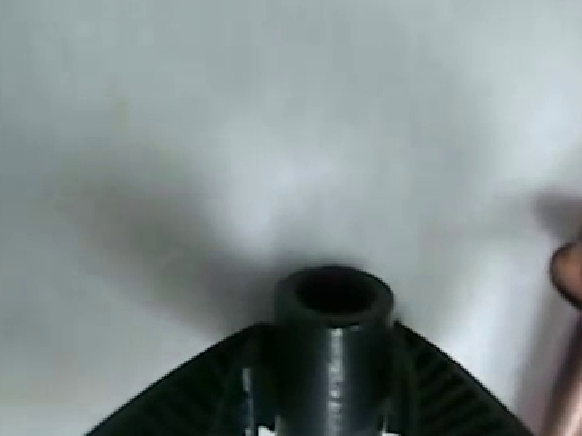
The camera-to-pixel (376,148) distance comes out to 13.1cm.
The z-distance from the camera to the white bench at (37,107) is 13.1cm.
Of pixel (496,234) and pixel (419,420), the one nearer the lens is pixel (419,420).
